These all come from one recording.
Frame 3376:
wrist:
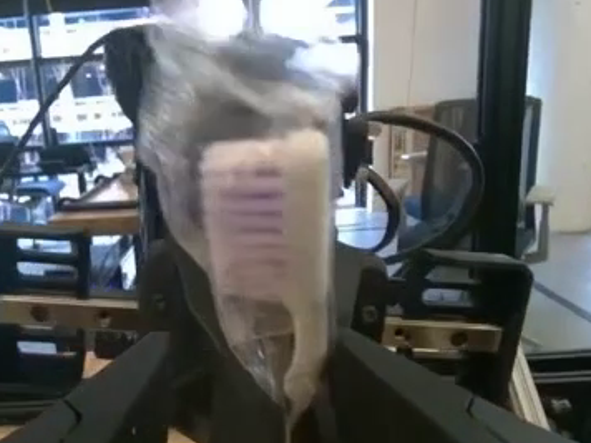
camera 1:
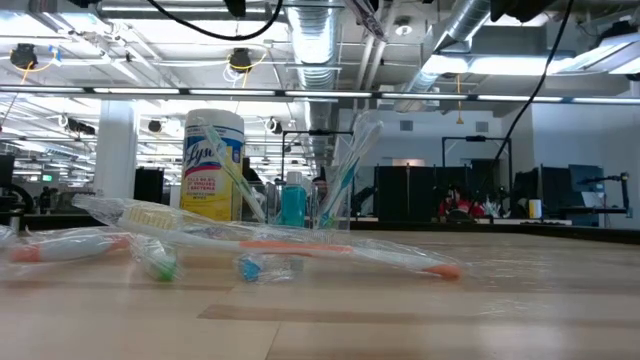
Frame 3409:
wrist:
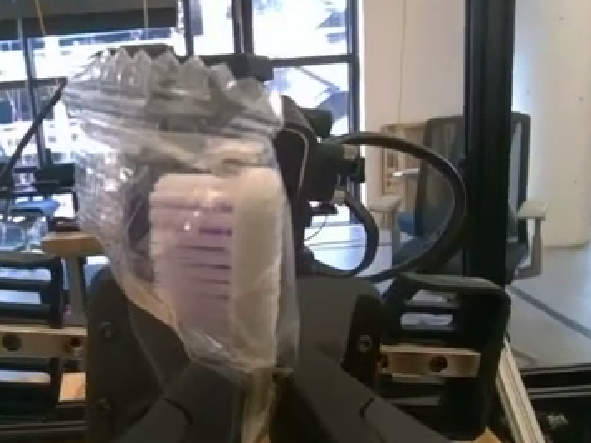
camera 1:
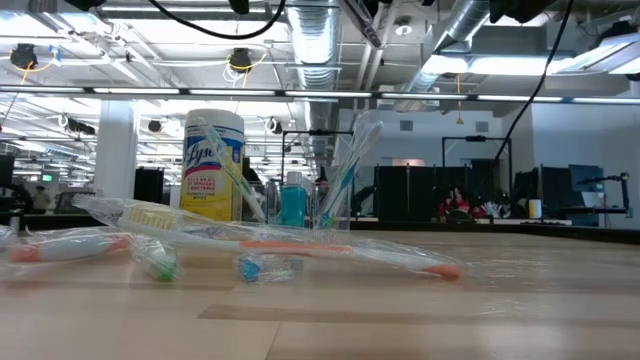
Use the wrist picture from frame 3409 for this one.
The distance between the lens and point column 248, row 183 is 84 mm.
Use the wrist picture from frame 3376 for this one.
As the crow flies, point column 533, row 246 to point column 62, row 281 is 2529 mm.
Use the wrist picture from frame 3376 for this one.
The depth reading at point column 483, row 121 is 578 mm.
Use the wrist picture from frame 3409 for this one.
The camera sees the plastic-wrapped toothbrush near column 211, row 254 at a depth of 84 mm.
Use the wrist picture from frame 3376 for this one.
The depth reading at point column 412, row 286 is 195 mm.
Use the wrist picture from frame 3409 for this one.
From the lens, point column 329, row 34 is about 4473 mm away.
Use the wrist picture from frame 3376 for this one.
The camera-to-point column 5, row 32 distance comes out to 4035 mm.
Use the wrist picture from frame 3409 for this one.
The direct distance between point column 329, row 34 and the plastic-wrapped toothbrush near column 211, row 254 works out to 4645 mm.
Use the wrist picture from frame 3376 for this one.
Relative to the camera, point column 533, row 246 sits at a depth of 2462 mm.
